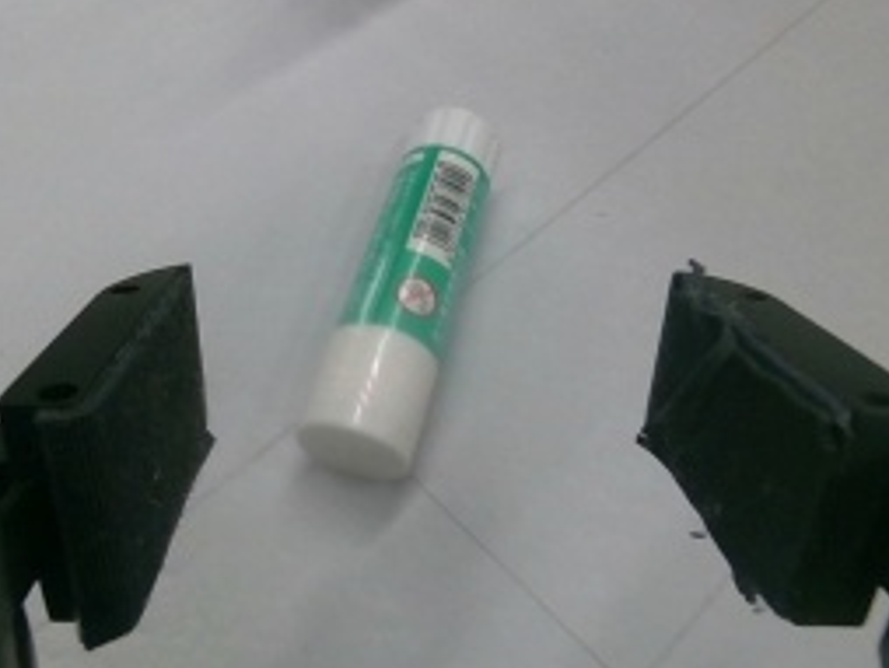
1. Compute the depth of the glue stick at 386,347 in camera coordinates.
162 mm
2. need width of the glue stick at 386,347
22 mm
